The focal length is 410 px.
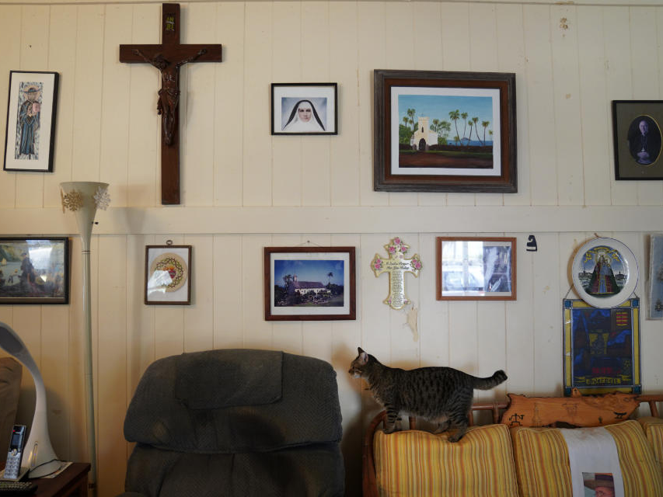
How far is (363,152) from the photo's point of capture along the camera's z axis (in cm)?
206

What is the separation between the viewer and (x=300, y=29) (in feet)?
6.75

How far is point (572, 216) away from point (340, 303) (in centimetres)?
123

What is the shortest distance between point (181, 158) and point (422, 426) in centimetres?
175

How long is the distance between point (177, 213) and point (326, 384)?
3.53 feet

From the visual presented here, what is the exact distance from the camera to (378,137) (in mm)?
2026

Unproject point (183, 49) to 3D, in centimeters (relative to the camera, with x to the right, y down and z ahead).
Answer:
(-72, -97, 200)

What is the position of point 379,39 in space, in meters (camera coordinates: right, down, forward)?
(0.24, -1.05, 2.07)

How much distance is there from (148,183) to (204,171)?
0.28 m

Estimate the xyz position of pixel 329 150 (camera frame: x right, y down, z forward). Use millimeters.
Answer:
(-12, -488, 2051)

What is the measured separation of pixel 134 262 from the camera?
2004mm

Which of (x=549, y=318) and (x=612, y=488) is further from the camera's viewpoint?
(x=549, y=318)

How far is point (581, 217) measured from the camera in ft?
6.81

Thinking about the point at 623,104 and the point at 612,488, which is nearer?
the point at 612,488

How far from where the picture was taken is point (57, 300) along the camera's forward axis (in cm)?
198

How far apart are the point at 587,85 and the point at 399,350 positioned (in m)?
1.65

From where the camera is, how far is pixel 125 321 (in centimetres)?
199

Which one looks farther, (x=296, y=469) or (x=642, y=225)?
(x=642, y=225)

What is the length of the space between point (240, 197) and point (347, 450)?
133 centimetres

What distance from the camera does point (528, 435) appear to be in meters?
1.79

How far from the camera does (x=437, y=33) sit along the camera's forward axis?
2084 mm
